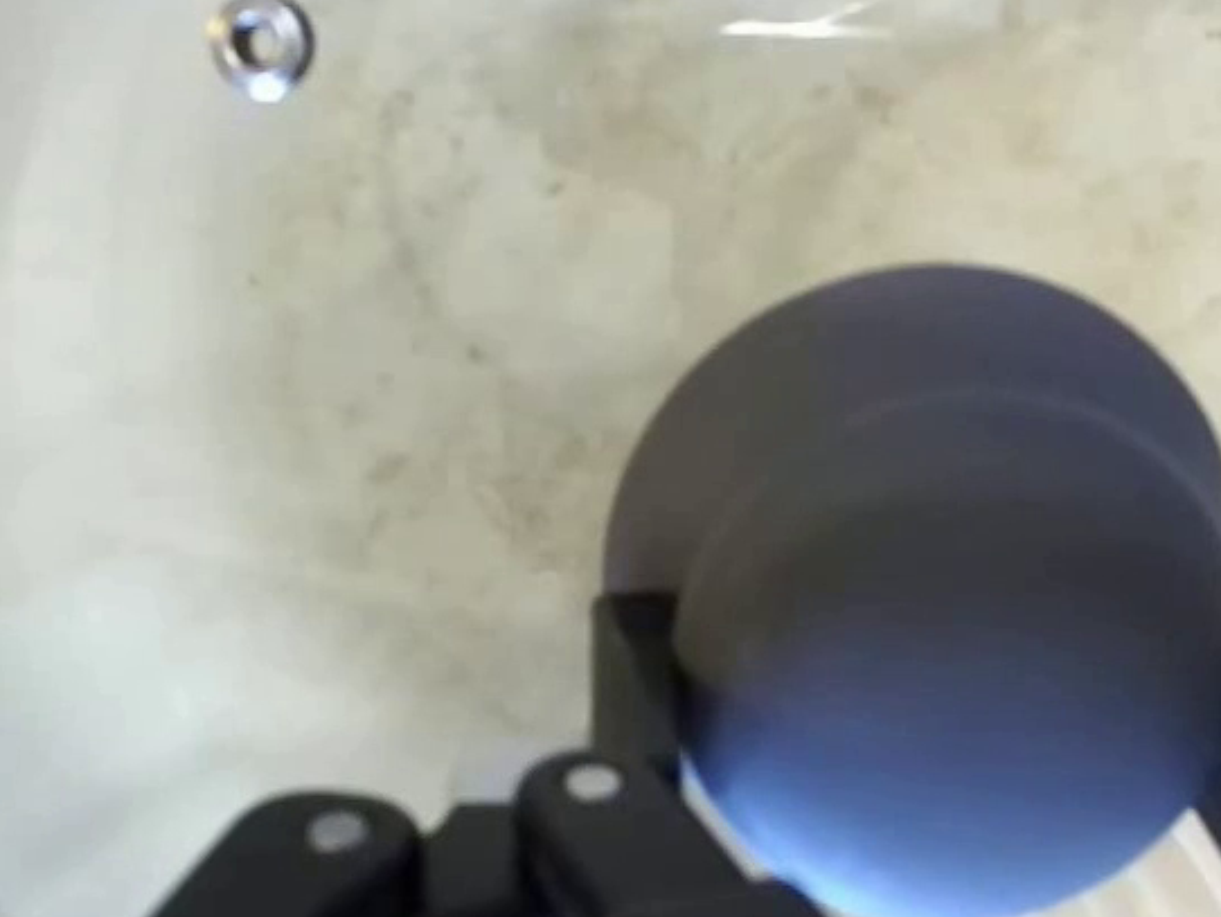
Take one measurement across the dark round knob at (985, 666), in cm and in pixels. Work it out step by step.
True size ≈ 6.2 cm
Endpoints: (802, 295), (1095, 887)
Size in the image = √((1095 - 802)² + (887 - 295)²) = 661 px
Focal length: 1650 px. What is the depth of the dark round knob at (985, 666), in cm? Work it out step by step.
Distance = focal length · true size / size in the image = 1650 · 6.2 / 661 = 15.5 cm
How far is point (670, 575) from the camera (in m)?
0.162
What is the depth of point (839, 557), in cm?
14.4
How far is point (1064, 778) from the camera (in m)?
0.146
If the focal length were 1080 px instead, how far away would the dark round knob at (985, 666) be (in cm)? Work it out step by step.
Distance = focal length · true size / size in the image = 1080 · 6.2 / 661 = 10.1 cm
